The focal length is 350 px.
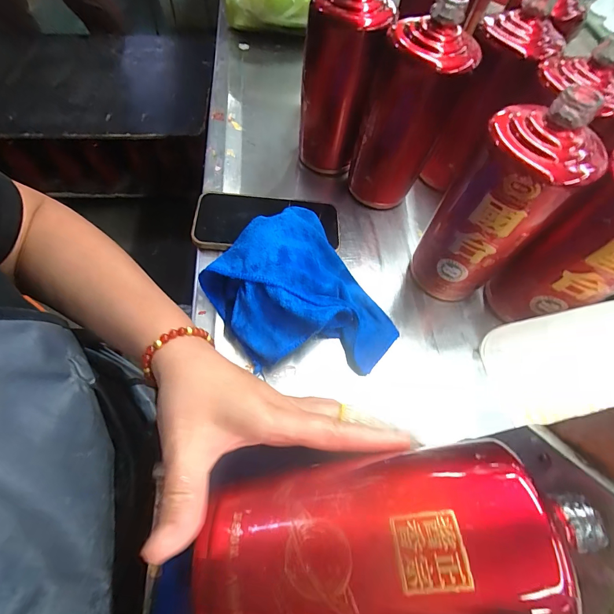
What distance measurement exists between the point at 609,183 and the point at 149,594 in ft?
1.34

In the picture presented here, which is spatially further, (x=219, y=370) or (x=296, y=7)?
(x=296, y=7)

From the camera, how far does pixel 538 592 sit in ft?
0.51

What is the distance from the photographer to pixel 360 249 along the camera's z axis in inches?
15.72

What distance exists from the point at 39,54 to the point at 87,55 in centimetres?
13.6

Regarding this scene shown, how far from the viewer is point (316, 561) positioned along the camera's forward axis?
0.525ft

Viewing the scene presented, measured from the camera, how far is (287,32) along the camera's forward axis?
552 millimetres

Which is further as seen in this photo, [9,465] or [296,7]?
[296,7]

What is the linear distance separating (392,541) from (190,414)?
0.12 m

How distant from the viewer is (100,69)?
107.2 cm

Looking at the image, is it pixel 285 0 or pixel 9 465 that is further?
pixel 285 0

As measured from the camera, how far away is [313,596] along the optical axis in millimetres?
156

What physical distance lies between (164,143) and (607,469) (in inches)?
42.03

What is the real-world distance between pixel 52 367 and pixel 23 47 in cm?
138.9

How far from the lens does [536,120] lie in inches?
9.38

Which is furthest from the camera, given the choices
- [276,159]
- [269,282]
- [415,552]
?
[276,159]

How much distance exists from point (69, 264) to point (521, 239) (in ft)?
1.16

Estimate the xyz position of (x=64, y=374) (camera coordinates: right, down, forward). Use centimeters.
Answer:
(-15.8, 4.4, 22.4)

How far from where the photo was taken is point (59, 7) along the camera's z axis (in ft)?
3.33

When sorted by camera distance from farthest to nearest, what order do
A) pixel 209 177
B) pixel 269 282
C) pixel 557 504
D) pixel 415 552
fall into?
pixel 209 177
pixel 269 282
pixel 557 504
pixel 415 552

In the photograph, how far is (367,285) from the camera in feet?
1.32

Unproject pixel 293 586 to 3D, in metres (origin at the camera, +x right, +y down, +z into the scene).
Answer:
(-0.006, 0.125, 0.158)

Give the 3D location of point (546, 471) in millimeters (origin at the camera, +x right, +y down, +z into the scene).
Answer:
(140, 96, 208)
